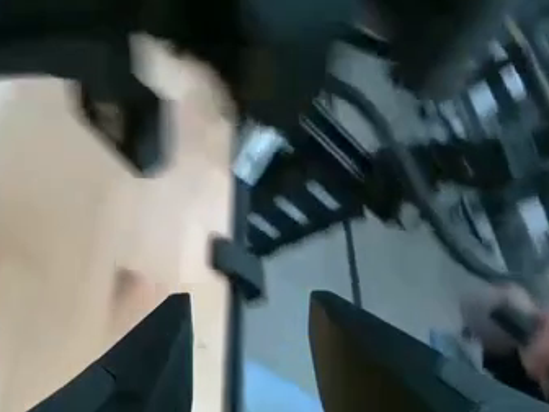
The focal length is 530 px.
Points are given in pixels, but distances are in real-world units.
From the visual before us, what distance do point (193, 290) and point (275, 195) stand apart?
29.9 cm

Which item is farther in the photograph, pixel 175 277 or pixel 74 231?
pixel 175 277

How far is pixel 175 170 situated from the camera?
1.213ft

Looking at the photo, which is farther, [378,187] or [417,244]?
[417,244]

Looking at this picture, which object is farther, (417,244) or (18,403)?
(417,244)

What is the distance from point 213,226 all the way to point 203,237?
0.68 inches

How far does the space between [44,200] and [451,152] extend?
45.8 cm

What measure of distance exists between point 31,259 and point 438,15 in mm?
202

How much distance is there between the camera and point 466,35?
17.6 cm

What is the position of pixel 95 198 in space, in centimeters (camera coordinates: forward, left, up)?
(29.6, 10.4, 0.4)

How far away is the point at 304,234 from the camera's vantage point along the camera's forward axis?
0.674m

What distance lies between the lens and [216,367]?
0.322 m

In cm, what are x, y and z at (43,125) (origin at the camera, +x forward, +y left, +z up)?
(28.7, 13.2, 4.6)

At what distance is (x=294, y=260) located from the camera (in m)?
2.200

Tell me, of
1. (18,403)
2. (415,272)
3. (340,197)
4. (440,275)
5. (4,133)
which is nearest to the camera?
(18,403)

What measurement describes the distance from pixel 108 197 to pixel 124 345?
0.796 ft

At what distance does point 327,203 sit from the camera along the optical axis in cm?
63.4

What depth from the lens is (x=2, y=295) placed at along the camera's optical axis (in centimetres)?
22.5

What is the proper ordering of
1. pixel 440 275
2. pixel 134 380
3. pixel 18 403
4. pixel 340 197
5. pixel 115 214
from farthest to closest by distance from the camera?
pixel 440 275 > pixel 340 197 > pixel 115 214 > pixel 18 403 > pixel 134 380

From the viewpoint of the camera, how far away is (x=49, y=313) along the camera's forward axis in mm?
241

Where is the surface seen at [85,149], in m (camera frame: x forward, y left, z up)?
(0.306, 0.113, 0.034)

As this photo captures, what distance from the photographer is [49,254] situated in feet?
0.836

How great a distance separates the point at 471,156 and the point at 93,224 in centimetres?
43.6
